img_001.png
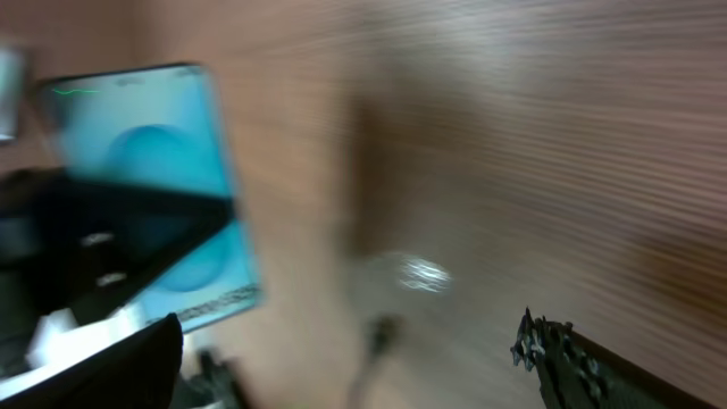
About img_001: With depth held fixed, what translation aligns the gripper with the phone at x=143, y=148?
Translate 10.4 centimeters left and 2.2 centimeters up.

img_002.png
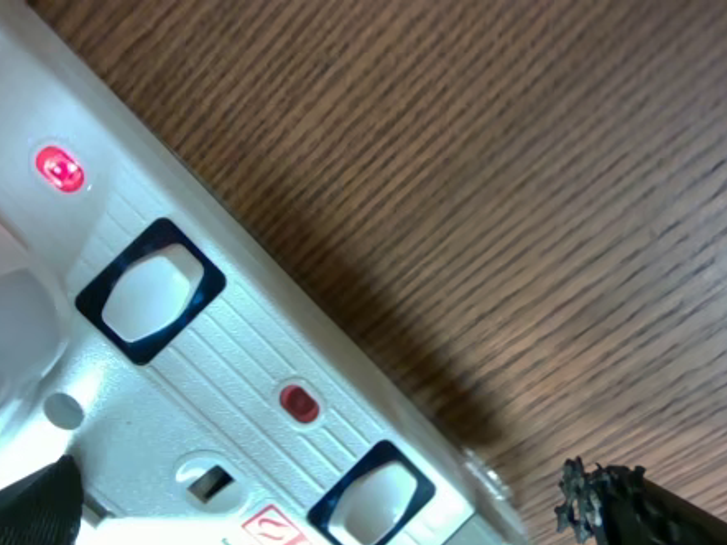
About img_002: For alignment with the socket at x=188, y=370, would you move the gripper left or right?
It's left for the socket at x=188, y=370.

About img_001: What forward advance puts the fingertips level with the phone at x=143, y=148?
That'd be 9.8 centimeters.

